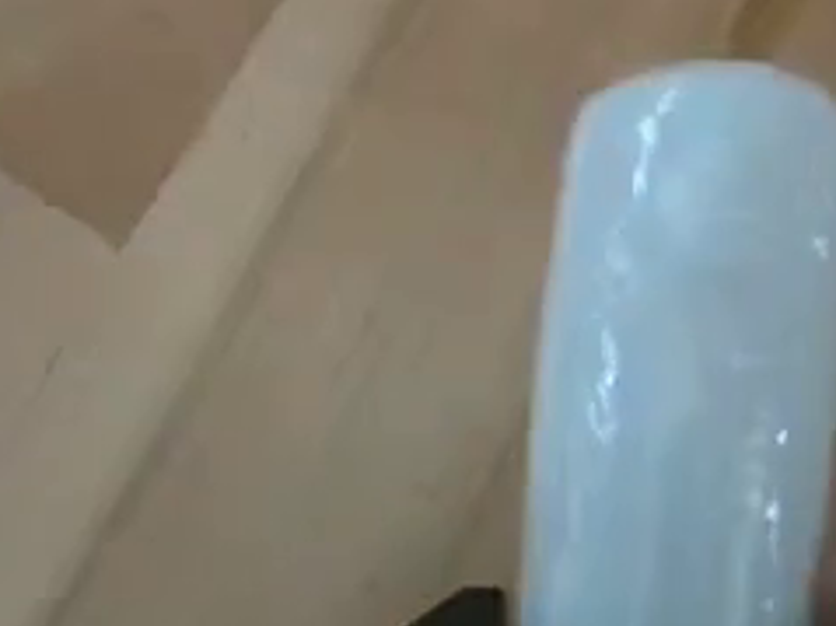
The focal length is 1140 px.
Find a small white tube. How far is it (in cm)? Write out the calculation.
Location: (701, 271)
Edge pixels: (525, 539), (813, 571)
Size in pixels = √((813 − 525)² + (571 − 539)²) = 290 px
Physical size ≈ 2.4 cm
Depth = focal length × physical size ÷ size in pixels = 1140 × 2.4 ÷ 290 = 9.4 cm
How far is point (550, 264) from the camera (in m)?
0.109
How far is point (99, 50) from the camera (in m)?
0.115
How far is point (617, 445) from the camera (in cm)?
9.4
